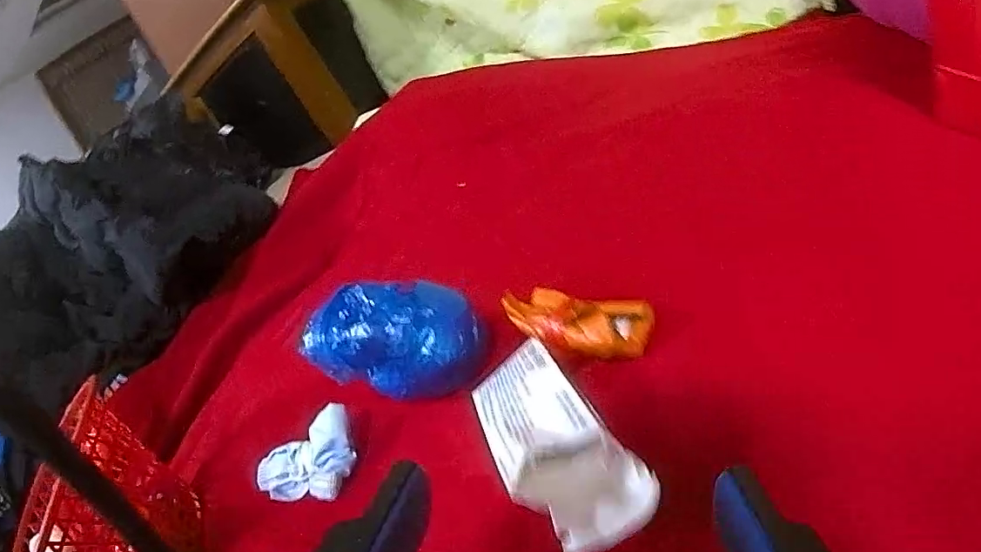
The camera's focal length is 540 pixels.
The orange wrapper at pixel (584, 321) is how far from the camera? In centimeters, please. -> The camera is 25.0 centimeters from the orange wrapper at pixel (584, 321).
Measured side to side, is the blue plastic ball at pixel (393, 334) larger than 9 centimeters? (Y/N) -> N
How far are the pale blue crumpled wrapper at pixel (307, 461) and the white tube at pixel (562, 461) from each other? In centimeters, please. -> Roughly 21.1 centimeters in a straight line.
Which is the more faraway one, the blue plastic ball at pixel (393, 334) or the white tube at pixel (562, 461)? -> Looks like the blue plastic ball.
